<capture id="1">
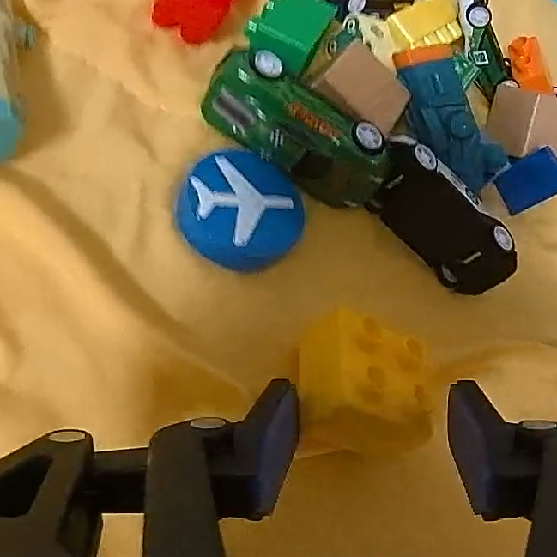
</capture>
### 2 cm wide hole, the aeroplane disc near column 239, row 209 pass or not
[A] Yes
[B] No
[B]

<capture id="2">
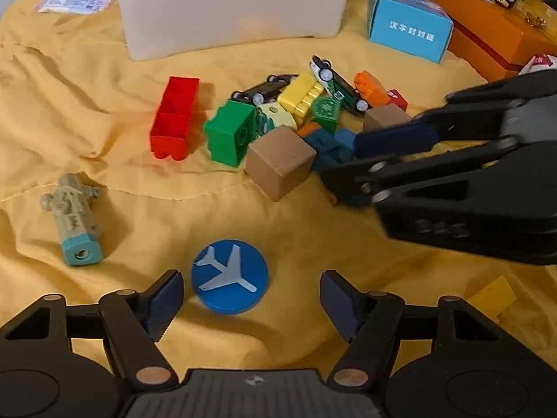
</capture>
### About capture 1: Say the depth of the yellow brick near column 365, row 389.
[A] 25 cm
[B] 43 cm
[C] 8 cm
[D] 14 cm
[D]

